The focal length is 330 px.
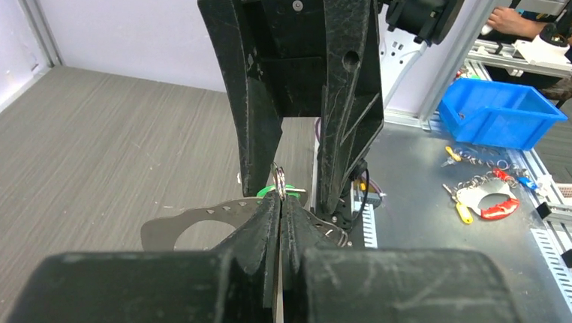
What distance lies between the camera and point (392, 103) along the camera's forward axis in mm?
881

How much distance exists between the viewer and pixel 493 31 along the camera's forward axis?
1.23m

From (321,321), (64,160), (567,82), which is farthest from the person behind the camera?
(567,82)

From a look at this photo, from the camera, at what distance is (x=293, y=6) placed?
171 millimetres

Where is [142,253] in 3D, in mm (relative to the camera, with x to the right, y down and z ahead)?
(-15, 10, 34)

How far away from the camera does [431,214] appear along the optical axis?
2.193 feet

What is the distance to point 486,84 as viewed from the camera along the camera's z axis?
0.86m

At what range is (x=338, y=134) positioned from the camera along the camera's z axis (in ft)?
0.55

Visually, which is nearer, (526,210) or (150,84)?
(526,210)

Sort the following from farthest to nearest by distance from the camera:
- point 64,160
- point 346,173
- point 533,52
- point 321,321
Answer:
1. point 533,52
2. point 64,160
3. point 346,173
4. point 321,321

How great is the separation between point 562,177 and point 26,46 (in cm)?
274.0

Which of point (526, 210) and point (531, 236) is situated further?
point (526, 210)

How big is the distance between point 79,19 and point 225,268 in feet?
3.21

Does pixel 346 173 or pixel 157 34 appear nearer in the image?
pixel 346 173

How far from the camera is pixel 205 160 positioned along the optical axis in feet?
2.28

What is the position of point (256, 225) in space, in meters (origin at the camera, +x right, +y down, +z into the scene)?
(-0.009, 0.020, 0.101)

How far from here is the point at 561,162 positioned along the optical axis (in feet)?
7.04

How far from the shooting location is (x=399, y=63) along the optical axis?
498 millimetres

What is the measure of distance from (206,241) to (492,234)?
565 mm

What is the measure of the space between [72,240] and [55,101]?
0.41 m

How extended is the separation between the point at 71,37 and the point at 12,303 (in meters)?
0.66

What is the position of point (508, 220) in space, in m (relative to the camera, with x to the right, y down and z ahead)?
(0.471, 0.125, 0.684)

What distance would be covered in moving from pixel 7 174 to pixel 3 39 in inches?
13.83
